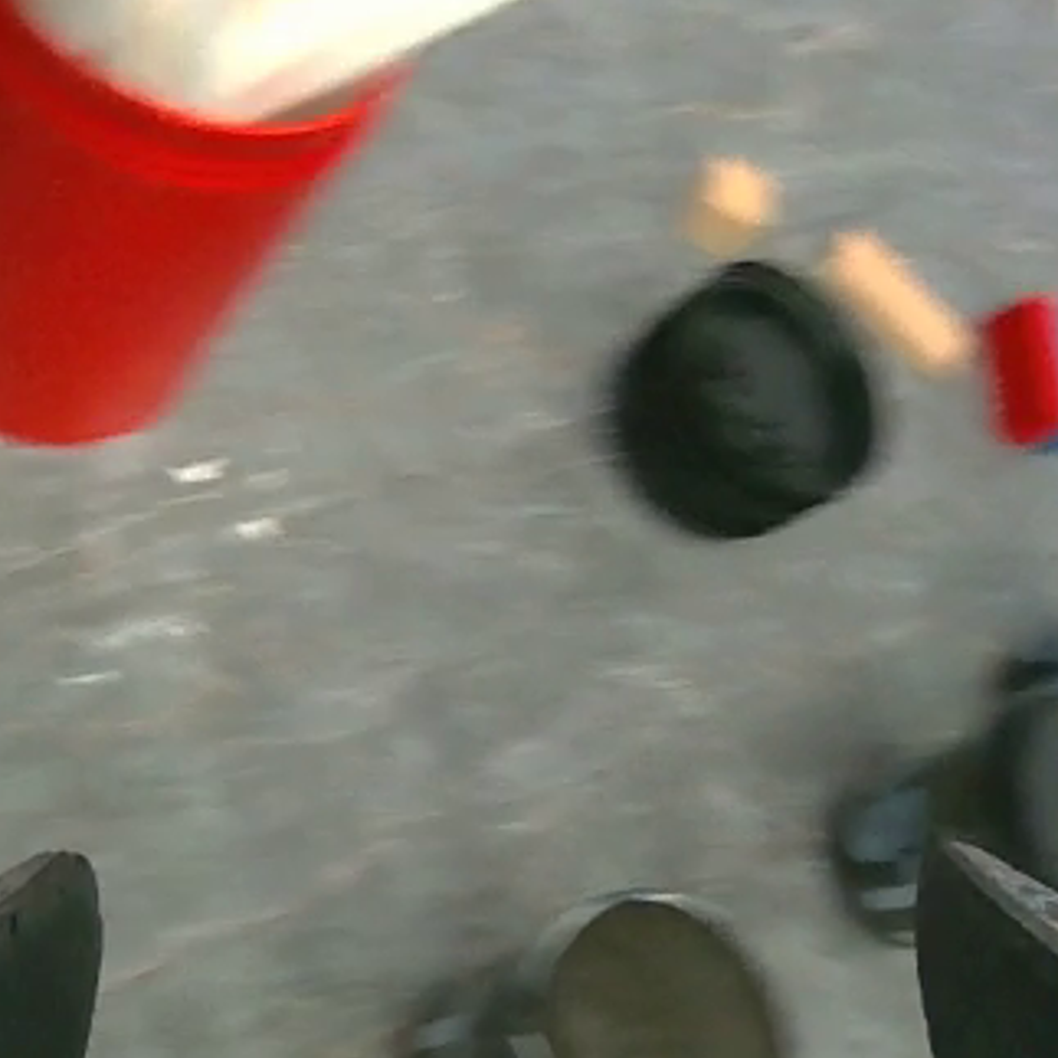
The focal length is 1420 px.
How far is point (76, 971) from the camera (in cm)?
14.2
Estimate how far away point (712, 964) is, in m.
0.387
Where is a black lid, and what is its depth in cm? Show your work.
Location: (745, 391)
Edges: (640, 484), (849, 331)
Size in the image = √((849 − 640)² + (484 − 331)²) = 259 px
True size ≈ 10.0 cm
Distance = focal length × true size / size in the image = 1420 × 10.0 / 259 = 54.8 cm
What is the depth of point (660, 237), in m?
0.575
